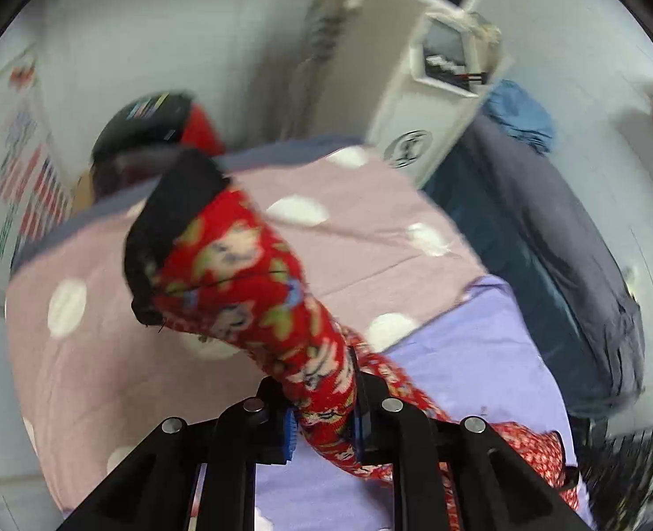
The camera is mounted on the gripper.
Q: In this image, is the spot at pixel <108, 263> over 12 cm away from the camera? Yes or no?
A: Yes.
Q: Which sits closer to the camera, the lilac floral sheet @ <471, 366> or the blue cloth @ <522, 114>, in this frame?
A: Should be the lilac floral sheet.
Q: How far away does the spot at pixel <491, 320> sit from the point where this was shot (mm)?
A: It's roughly 312 mm from the lens.
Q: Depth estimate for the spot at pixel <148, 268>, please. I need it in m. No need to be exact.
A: I'd estimate 0.05 m.
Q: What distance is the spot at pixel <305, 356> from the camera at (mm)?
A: Approximately 69 mm.
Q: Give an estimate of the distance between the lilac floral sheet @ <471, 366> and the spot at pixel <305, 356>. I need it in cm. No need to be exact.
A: Close to 29 cm.
